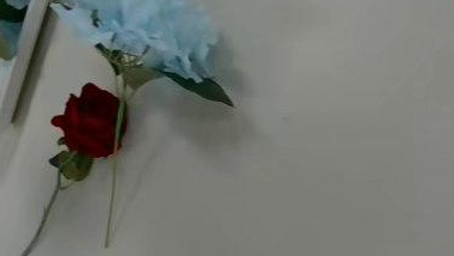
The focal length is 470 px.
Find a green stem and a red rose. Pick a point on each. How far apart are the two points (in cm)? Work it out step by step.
Green stem: at (122, 101), depth ≈ 53.6 cm
Red rose: at (90, 122), depth ≈ 51.1 cm
Offset across the image ≈ 4.2 cm
Depth offset = 53.6 − 51.1 = 2.5 cm
Total distance = √(offset across the image² + depth offset²) = √(4.2² + 2.5²) = 4.9 cm
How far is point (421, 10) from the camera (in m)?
0.310
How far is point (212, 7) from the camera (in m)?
0.468
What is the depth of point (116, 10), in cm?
40.5
